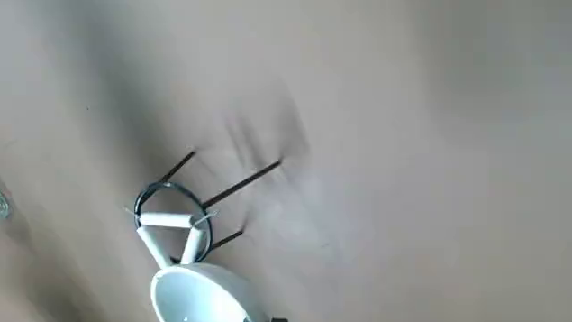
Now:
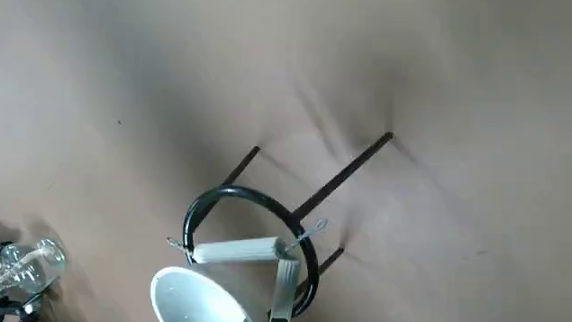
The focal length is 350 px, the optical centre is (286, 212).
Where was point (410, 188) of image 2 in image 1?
[288, 198]
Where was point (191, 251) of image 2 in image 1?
[139, 216]
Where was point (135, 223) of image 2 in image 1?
[86, 188]
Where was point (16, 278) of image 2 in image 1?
out of view
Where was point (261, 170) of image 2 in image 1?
[194, 168]
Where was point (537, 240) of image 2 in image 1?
[354, 241]
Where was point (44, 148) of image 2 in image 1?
[9, 112]
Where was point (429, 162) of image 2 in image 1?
[300, 184]
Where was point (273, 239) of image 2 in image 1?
[189, 216]
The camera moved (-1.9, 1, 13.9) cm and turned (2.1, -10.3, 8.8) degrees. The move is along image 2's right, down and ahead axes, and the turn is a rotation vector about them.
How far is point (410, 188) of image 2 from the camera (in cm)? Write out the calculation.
In image 1: (288, 198)
Lens distortion: small
Corrected for the turn = (288, 198) rotated by (-2.1, 10.3, -8.8) degrees = (350, 206)
Disparity in x = 350 - 410 = -60 px
Pixels from centre = 350 - 286 = 64 px
Depth = (focal length * move right - pixels from centre * move ahead) / disparity = (350 * (-1.9) - 64 * 13.9) / (-60) = (-665 - 889.6) / (-60) = -1554.6 / (-60) = 25.9 cm
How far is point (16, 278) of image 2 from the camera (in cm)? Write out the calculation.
In image 1: out of view, so can't triangulate
Estimated depth: about 54.0 cm
